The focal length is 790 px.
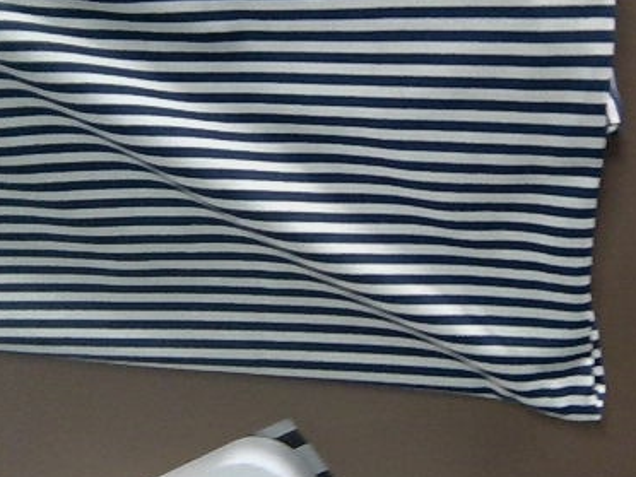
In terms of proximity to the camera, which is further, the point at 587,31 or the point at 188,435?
the point at 188,435

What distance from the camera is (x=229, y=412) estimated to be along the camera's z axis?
32.5cm

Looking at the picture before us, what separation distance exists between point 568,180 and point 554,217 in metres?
0.014

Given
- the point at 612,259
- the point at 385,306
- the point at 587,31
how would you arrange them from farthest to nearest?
1. the point at 385,306
2. the point at 612,259
3. the point at 587,31

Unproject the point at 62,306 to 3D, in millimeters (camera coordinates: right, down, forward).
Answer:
(-100, 27, 327)

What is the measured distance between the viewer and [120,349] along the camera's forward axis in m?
0.328

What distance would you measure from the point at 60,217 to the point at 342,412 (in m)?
0.132

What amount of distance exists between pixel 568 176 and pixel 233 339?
14.1cm

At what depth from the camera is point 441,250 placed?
272mm

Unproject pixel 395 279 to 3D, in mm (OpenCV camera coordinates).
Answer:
(27, 14, 276)

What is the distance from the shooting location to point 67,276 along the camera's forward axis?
0.322 meters

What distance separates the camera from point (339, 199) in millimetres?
275

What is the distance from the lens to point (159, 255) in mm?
308

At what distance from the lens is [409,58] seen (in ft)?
0.826

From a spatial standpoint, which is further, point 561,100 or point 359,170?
point 359,170

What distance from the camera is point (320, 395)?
1.020 ft

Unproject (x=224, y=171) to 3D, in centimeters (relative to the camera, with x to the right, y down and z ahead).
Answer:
(-3.2, -2.3, 27.8)

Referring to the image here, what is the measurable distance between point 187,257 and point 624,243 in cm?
15.9

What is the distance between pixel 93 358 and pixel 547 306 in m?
0.182

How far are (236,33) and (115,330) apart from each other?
0.428ft

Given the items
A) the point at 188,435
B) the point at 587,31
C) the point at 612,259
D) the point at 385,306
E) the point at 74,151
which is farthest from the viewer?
the point at 188,435

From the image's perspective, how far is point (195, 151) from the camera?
0.279 m

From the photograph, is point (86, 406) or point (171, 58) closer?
point (171, 58)
